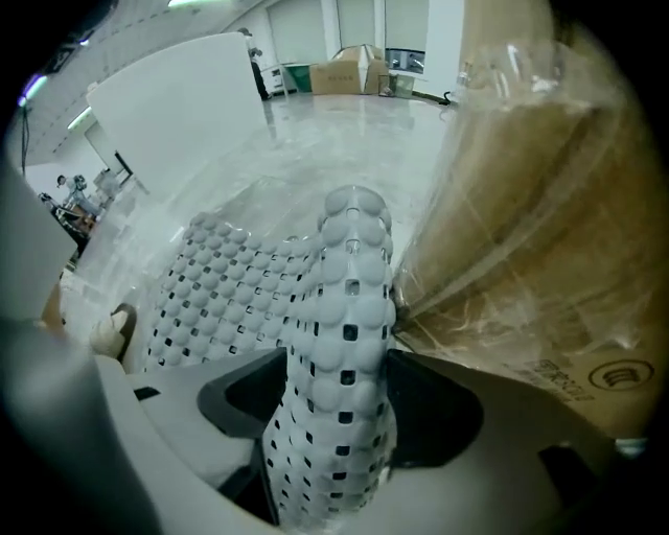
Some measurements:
1. Would you say the surface at (x=271, y=248) lies more than 0.36 m from where the camera is?
a: Yes
b: No
b
2. Camera distance of the surface at (x=341, y=161)?
a: 0.375 m
b: 0.759 m
c: 0.092 m
d: 0.185 m
a
3. If you measured from the camera, how much farther would the surface at (x=329, y=150) be than the surface at (x=322, y=172)?
a: 0.063 m
b: 0.032 m
a
4. nearer the camera? the surface at (x=325, y=156) or the surface at (x=250, y=194)
a: the surface at (x=325, y=156)
b: the surface at (x=250, y=194)
b
